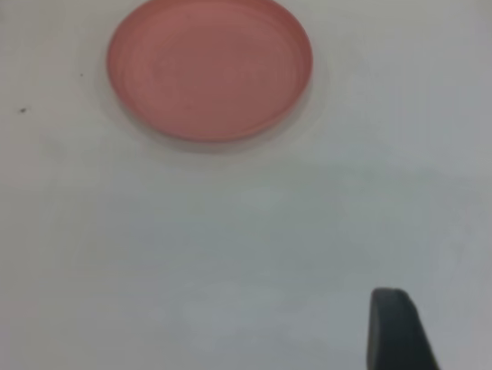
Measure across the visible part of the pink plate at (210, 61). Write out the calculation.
Actual span ~ 20.5 cm
Edges: (106, 63), (311, 63)
Span in pixels = 311 - 106 = 205 px
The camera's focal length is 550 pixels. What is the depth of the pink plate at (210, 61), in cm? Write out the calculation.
Depth = focal length * actual span / span in pixels = 550 * 20.5 / 205 = 55.0 cm
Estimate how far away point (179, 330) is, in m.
0.425
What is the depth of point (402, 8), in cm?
62.6
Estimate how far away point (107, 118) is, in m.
0.530
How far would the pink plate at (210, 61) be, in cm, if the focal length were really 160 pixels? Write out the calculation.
Depth = focal length * actual span / span in pixels = 160 * 20.5 / 205 = 16.0 cm
